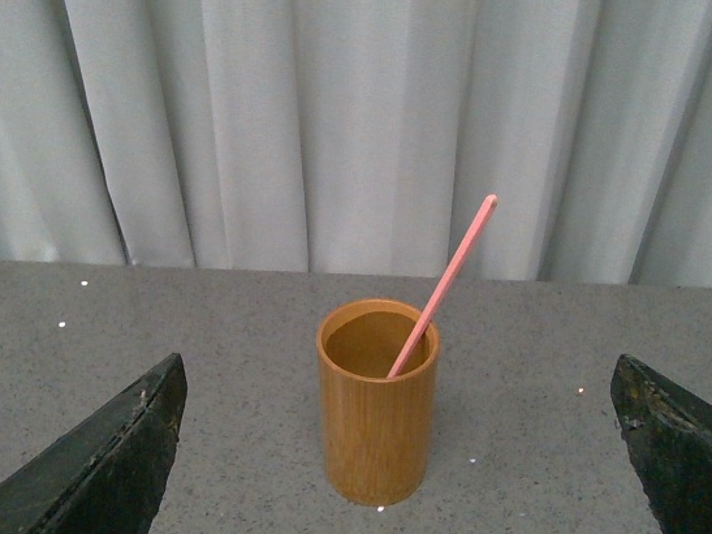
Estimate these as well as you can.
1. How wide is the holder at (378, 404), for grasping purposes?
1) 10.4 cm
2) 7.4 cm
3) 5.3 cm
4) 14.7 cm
2)
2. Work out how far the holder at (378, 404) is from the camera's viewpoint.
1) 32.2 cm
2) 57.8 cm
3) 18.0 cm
1)
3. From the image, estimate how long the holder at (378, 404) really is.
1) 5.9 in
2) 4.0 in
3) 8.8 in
1)
